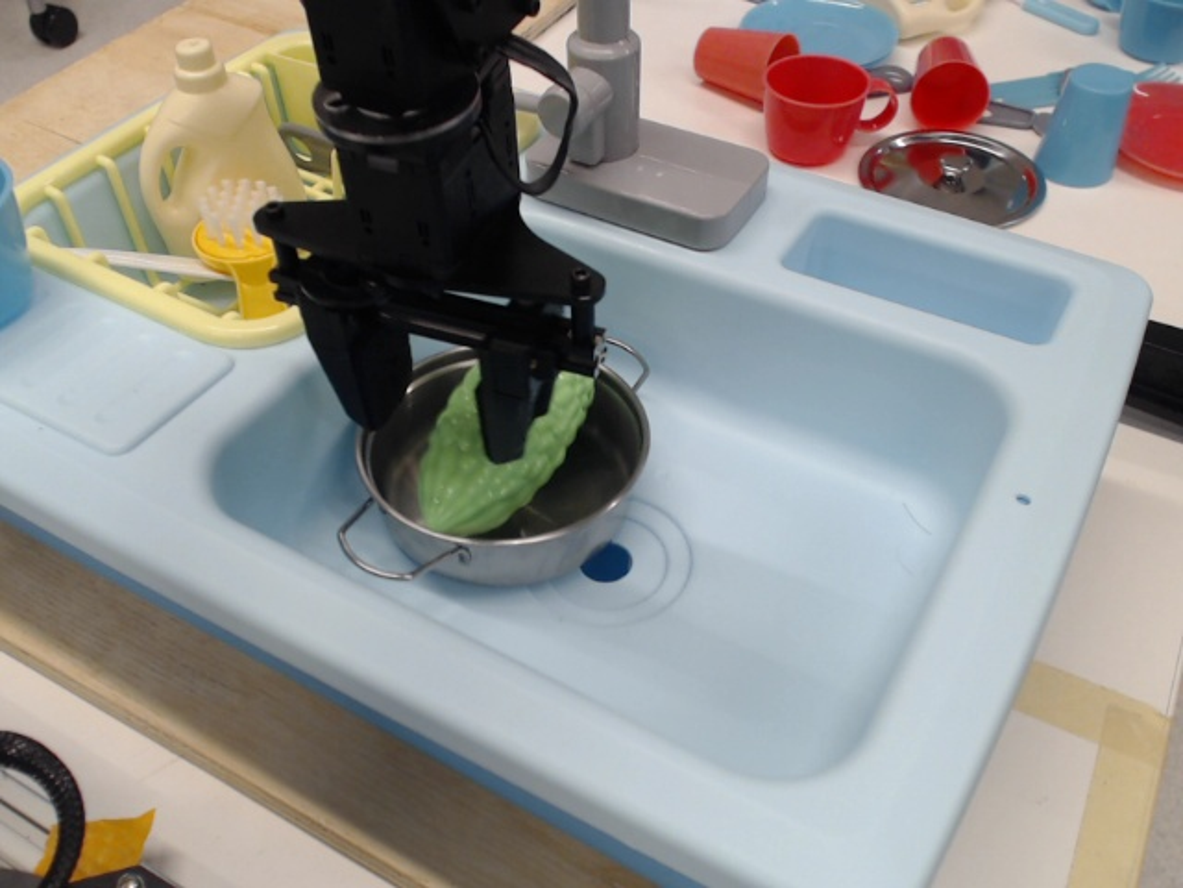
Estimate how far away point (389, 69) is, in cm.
24.9
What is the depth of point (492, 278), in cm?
28.8
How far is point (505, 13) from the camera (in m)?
0.258
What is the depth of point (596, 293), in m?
0.283
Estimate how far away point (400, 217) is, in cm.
27.9
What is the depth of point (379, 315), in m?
0.318
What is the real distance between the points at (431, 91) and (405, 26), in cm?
1.8
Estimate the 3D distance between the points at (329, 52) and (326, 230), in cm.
6.2
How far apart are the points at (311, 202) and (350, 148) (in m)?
0.061
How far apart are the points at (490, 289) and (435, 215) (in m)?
0.024
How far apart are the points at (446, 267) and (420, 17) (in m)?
0.064
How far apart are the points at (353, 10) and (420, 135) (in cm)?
3.0
